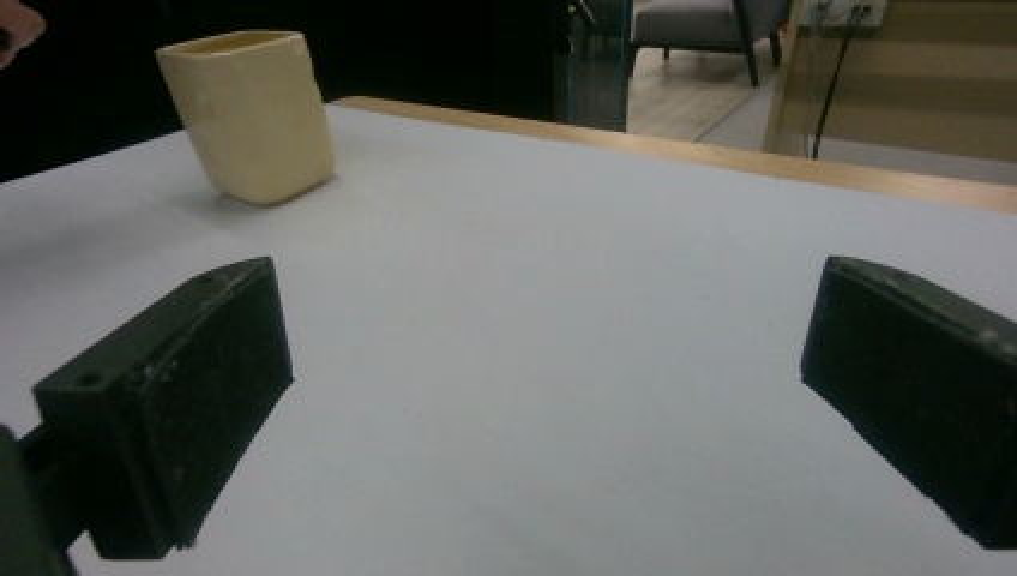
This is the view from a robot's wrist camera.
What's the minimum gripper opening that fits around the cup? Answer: Roughly 3.8 inches.
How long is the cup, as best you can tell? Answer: About 5.4 inches.
